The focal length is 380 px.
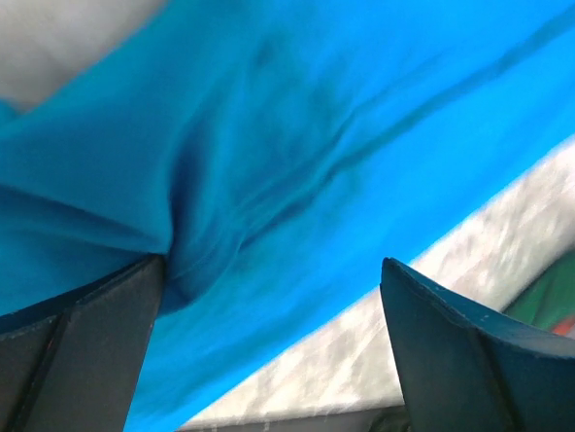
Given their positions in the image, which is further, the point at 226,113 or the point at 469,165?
the point at 469,165

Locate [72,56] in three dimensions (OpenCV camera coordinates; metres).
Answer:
(-0.057, -0.042, 0.099)

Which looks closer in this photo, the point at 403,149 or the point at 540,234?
the point at 403,149

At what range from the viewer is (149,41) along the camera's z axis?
105 millimetres

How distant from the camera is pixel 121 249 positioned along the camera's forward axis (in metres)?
0.134

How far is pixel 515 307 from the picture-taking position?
1.393 ft

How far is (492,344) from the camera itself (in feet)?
0.223

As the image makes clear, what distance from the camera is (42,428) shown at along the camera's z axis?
0.077 metres

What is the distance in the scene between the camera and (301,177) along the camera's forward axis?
0.529 feet

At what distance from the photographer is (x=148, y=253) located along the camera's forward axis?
141 millimetres

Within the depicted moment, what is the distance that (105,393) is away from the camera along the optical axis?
102mm

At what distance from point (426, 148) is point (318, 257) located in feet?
0.258

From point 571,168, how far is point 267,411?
0.304 meters

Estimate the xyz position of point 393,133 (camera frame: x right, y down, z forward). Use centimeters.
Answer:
(4.9, -3.8, 17.6)

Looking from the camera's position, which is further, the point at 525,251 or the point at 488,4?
the point at 525,251

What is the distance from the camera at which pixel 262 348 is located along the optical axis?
0.222 m

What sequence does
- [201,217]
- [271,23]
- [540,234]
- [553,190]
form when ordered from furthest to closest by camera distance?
1. [540,234]
2. [553,190]
3. [201,217]
4. [271,23]

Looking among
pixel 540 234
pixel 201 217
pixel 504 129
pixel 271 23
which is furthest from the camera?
pixel 540 234

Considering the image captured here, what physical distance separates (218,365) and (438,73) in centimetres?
18.3

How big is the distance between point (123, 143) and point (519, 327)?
0.377ft

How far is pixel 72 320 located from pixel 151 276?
0.049 metres

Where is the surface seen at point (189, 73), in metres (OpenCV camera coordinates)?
(-0.029, -0.042, 0.113)
